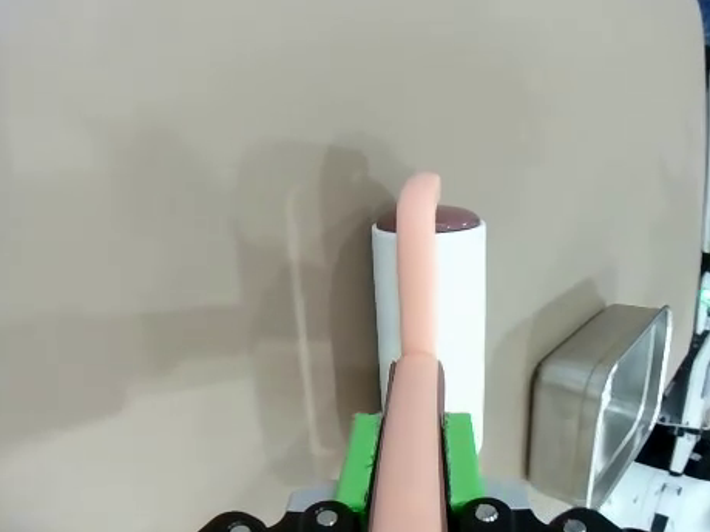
How far is the spot at (480, 168) from me, looking through this camera?
A: 0.07 m B: 0.18 m C: 0.11 m D: 0.28 m
D

does the spot at (351, 503) sit further than 0.059 m away from the lens
A: Yes B: No
A

Need the closer of the spot at (615, 225) and the spot at (249, 381) to the camera.
A: the spot at (615, 225) B: the spot at (249, 381)
B

Estimate how far from the lens the spot at (19, 150) is.
A: 0.12 m B: 0.20 m
A

Depth comparison between the spot at (488, 491) and the spot at (292, 273): which is farther?
A: the spot at (292, 273) B: the spot at (488, 491)
A

Checking: how far is the spot at (480, 168) from the spot at (249, 381)?
A: 0.16 m B: 0.36 m C: 0.24 m
A

